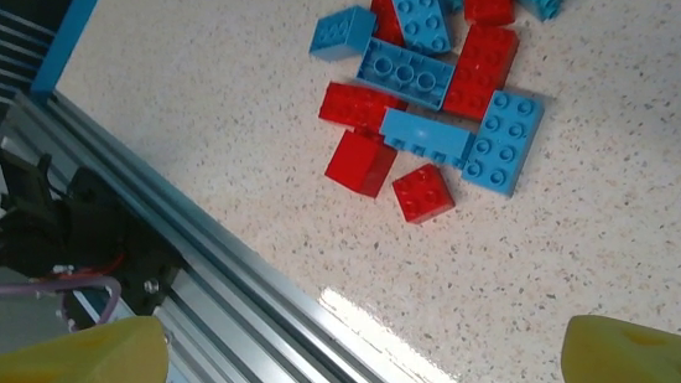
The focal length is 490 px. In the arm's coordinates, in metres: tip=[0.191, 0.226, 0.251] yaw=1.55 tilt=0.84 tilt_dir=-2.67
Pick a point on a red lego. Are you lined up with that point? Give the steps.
Red lego: at (421, 191)
Spot straight below the gripper: (543, 303)
Gap right in the picture ≈ -0.070 m
Gap up in the picture ≈ 0.075 m
Picture right, in the arm's axes = (cos(yaw), sin(yaw)) = (cos(1.55), sin(1.55)) = (0.021, 1.000)
Picture up, in the arm's axes = (-sin(yaw), cos(yaw)) = (-1.000, 0.021)
Move = gap right × picture right + gap up × picture up = -0.070 × (0.021, 1.000) + 0.075 × (-1.000, 0.021) = (-0.076, -0.068) m
New position = tip + move = (0.191, 0.226) + (-0.076, -0.068) = (0.115, 0.158) m
Distance to move = √((-0.076)² + (-0.068)²) = 0.102 m
Lined up (within 0.02 m)? 0.102 ≥ 0.02, so no
